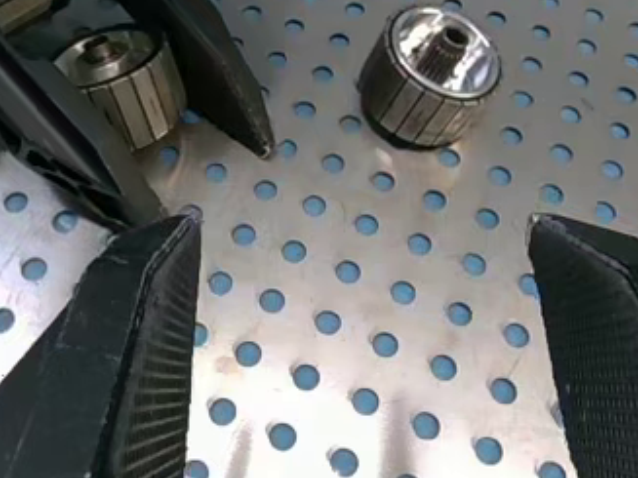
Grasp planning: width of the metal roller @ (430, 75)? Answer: 0.035 meters
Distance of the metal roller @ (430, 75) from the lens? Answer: 0.217 meters
